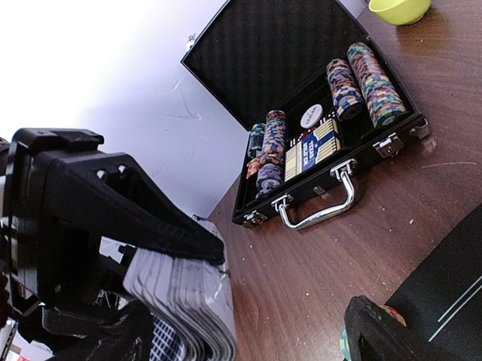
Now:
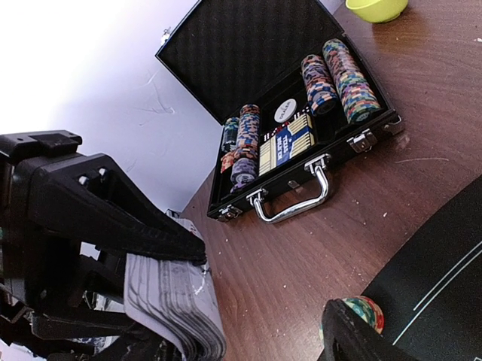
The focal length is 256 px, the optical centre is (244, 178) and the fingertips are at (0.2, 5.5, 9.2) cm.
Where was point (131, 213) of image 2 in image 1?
[149, 211]
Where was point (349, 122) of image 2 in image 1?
[375, 127]
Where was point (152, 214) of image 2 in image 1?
[171, 212]
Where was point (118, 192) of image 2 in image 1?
[138, 191]
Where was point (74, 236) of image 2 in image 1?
[88, 227]
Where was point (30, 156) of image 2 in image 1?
[49, 148]
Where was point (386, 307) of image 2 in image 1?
[410, 318]
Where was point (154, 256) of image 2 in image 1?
[169, 253]
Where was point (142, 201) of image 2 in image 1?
[162, 200]
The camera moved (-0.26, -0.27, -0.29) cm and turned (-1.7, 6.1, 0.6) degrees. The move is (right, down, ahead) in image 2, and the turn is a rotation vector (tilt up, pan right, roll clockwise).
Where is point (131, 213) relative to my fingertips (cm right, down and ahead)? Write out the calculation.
In image 1: (149, 211)
Lens distortion: too large to triangulate
Depth ≈ 12.5 cm
Right of the camera ≈ -5.9 cm
Down from the camera ≈ 1.9 cm
From the fingertips = (right, down, depth) - fingertips = (-5.9, 1.9, 12.5) - (0.2, 5.5, 9.2) = (-6.1, -3.6, 3.3) cm
Between the fingers? no
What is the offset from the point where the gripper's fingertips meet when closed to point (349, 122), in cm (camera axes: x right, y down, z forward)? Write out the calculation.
In image 1: (375, 127)
Lens distortion: too large to triangulate
Depth ≈ 24.0 cm
Right of the camera ≈ 10.6 cm
Down from the camera ≈ -5.6 cm
From the fingertips = (right, down, depth) - fingertips = (10.6, -5.6, 24.0) - (0.2, 5.5, 9.2) = (10.4, -11.1, 14.8) cm
Between the fingers? no
